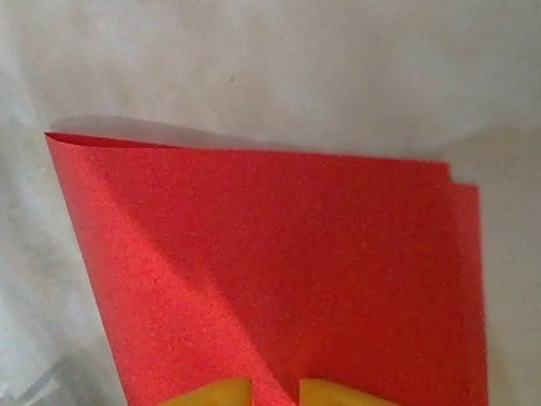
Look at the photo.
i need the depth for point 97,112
0.109 m
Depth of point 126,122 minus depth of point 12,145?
-0.046 m
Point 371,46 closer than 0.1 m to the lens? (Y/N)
Y
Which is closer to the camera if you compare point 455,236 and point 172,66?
point 455,236
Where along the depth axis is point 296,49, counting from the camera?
0.068 m
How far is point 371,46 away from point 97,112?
0.065 m
